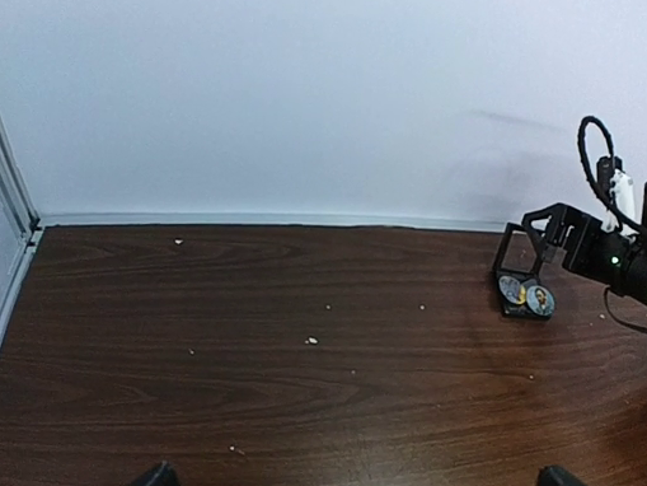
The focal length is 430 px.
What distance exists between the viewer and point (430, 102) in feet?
1.61

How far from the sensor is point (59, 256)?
48.0 cm

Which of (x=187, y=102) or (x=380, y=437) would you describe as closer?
(x=380, y=437)

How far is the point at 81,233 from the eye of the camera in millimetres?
511

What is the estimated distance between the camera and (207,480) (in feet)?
1.07

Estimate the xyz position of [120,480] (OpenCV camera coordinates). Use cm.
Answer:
(-18.7, 20.7, 31.3)

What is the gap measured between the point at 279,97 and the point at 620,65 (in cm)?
45.5

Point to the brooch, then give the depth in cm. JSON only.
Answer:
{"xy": [539, 299], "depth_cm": 49.7}

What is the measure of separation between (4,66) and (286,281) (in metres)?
0.44

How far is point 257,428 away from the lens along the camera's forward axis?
0.37 metres

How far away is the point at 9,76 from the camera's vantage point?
0.40 metres

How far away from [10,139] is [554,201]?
2.638ft

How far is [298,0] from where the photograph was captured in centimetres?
39.5

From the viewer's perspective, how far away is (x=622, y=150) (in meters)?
0.55

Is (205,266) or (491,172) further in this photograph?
(491,172)

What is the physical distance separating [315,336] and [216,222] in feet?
0.70

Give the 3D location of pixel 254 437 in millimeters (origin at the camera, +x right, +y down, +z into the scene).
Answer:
(-65, 177, 362)

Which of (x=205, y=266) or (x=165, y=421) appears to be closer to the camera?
(x=165, y=421)
